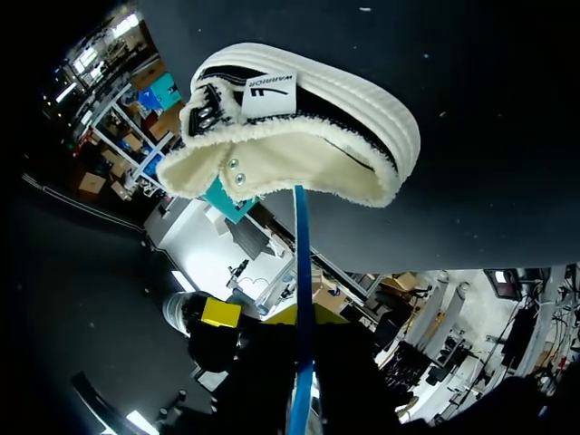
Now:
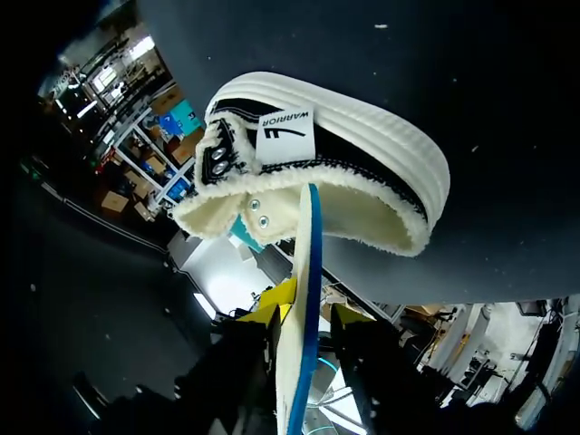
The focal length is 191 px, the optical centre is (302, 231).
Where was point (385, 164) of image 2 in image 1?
[358, 119]
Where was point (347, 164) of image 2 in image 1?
[324, 117]
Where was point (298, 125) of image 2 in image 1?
[282, 86]
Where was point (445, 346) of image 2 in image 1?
[420, 323]
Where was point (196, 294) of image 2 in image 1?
[174, 272]
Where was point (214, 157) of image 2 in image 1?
[201, 115]
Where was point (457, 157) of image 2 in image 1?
[428, 122]
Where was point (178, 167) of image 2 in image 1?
[155, 143]
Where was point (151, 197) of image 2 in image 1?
[128, 175]
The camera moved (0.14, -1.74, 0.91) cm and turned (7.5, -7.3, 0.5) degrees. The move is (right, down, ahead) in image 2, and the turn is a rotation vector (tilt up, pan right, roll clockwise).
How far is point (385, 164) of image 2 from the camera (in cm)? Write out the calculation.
Match in image 1: (358, 119)
Lens distortion: too large to triangulate
Depth by eye ~ 8.1 cm
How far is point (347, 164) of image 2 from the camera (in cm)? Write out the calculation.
Match in image 1: (324, 117)
Lens distortion: too large to triangulate
Depth by eye ~ 8.6 cm
